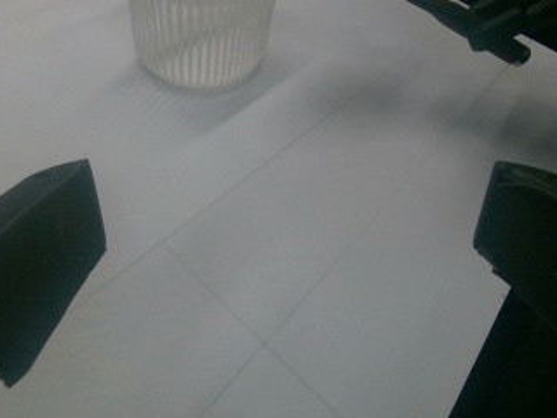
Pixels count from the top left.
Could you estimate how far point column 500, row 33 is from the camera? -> 31.8 cm
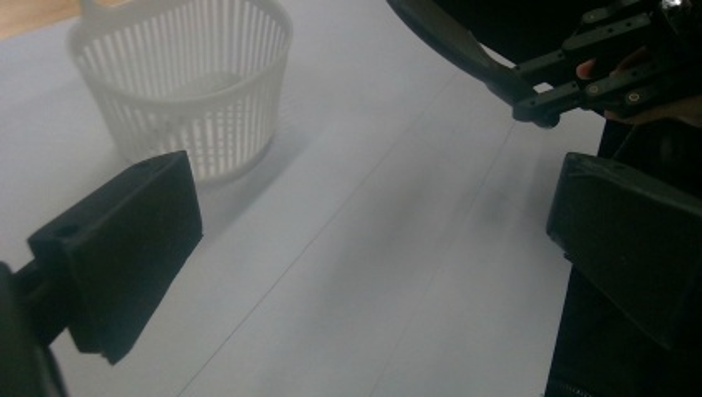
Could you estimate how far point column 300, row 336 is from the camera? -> 23.3 cm
